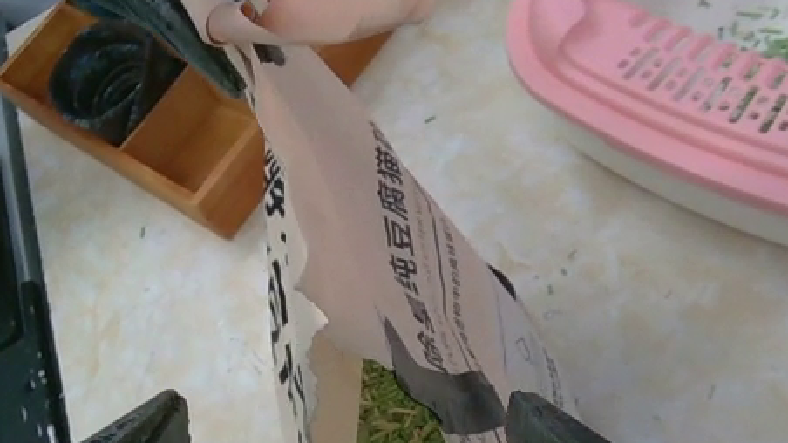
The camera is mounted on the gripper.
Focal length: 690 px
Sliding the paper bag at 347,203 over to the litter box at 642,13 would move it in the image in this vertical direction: up.
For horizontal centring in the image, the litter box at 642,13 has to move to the left.
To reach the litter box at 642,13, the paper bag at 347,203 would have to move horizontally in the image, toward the right.
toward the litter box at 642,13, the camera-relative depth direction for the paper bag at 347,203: farther
